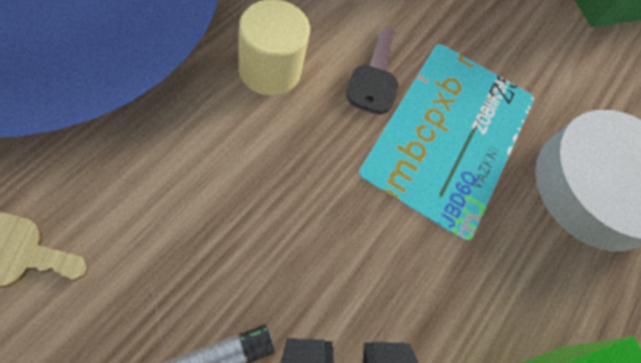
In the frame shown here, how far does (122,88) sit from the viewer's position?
201 mm

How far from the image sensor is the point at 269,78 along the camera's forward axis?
0.217 metres

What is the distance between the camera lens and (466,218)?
0.730 ft

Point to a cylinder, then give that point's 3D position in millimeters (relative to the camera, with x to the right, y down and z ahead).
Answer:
(272, 46), at (-19, -55, 201)

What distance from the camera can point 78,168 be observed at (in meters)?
0.206

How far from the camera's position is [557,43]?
26.8cm

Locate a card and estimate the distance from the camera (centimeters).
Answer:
(449, 141), 23.5 centimeters

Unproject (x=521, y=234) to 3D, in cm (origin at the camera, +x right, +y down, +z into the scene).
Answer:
(8.4, 2.1, 22.5)

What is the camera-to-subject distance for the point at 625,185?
8.56 inches

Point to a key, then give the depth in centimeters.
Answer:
(375, 80), 23.8 centimeters

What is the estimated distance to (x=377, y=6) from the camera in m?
0.259

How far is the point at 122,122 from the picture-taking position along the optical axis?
0.706 feet

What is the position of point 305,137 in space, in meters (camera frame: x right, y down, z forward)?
(-0.007, -0.020, 0.226)
